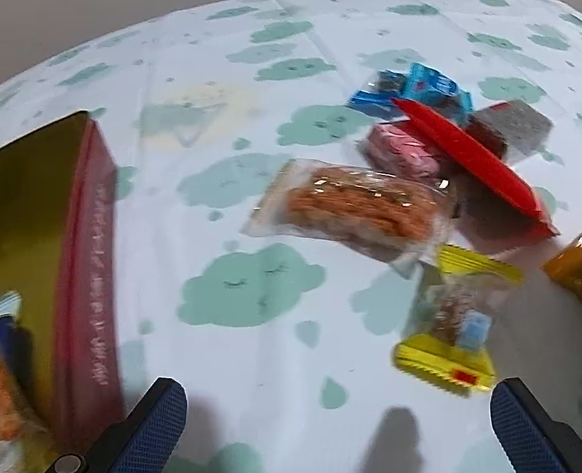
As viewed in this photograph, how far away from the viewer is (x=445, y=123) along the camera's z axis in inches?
7.50

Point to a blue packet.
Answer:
(5, 329)

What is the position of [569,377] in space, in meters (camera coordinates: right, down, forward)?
(0.127, 0.063, 0.136)

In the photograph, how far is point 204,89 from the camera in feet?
1.023

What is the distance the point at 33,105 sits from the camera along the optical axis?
36.5 cm

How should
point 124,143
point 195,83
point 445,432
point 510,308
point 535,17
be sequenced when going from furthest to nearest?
point 535,17 > point 195,83 > point 124,143 > point 510,308 > point 445,432

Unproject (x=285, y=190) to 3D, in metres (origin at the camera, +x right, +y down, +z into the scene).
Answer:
(-0.003, -0.026, 0.217)

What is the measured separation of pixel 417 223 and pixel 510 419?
10.8 cm

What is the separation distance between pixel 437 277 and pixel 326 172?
79mm

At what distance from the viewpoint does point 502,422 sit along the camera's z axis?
86mm

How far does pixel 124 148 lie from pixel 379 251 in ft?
0.667

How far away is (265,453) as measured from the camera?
0.446 feet

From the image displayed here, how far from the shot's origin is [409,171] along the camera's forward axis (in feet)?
0.652

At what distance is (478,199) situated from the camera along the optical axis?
8.20 inches

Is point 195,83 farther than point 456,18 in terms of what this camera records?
No

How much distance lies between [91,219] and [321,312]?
128mm

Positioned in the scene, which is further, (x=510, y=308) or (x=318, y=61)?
(x=318, y=61)

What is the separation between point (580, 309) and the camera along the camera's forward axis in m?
0.156

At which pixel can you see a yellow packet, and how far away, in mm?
(451,323), 142 mm
